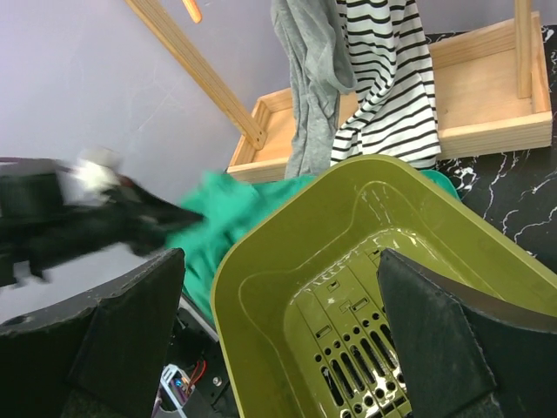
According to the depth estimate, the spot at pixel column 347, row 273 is 49.4 centimeters from the camera.
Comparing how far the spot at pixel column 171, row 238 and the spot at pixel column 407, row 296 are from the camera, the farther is the spot at pixel column 171, row 238.
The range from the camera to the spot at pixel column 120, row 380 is 9.3 centimeters.
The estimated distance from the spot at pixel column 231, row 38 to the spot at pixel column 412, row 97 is 48.5 centimeters.
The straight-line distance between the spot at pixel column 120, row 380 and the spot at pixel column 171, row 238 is 38.0 centimeters.
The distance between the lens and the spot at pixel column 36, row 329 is 6.6 centimeters.
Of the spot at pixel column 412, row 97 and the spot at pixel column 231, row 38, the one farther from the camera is the spot at pixel column 231, row 38.
